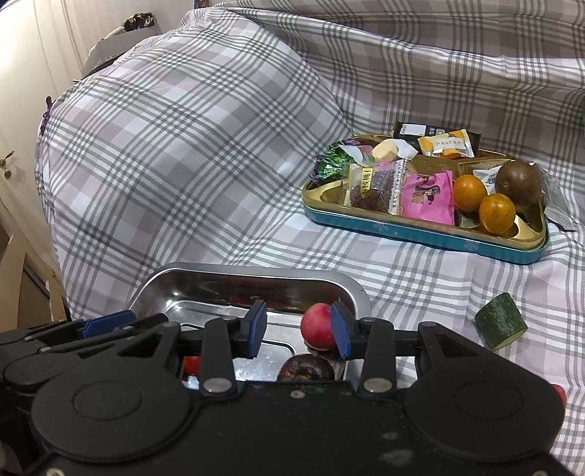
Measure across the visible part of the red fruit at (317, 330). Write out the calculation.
True size ≈ 3.6 cm
Opposite edges: (313, 304), (320, 350)
Apparent size = √((320 - 313)² + (350 - 304)²) = 47 px
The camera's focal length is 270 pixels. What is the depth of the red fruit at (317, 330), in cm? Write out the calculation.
Depth = focal length · true size / apparent size = 270 · 3.6 / 47 = 20.7 cm
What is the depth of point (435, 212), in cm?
25.3
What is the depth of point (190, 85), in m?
0.319
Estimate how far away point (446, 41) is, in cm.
27.3
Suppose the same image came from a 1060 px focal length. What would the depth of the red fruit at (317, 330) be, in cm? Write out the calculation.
Depth = focal length · true size / apparent size = 1060 · 3.6 / 47 = 81.2 cm
